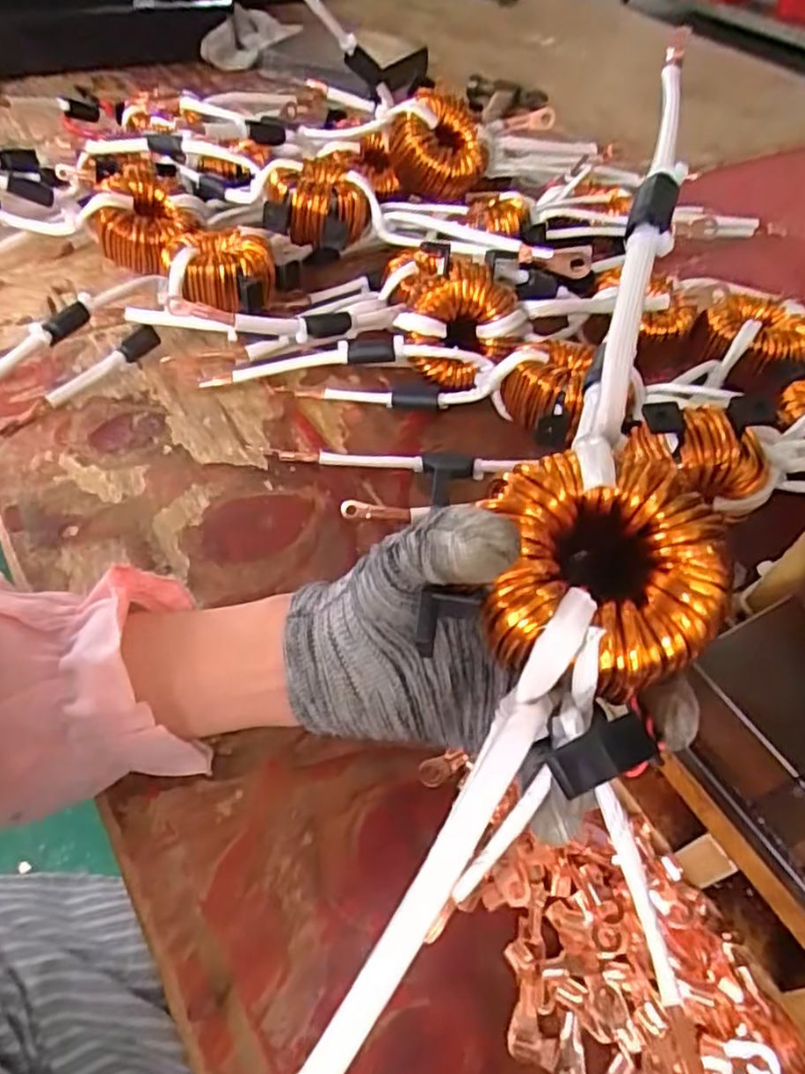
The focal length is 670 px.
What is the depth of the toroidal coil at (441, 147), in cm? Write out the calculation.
Edges: (436, 90), (436, 201)
True span ≈ 8.7 cm
Span in the image = 201 - 90 = 111 px
Distance = focal length · true span / span in the image = 670 · 8.7 / 111 = 52.5 cm
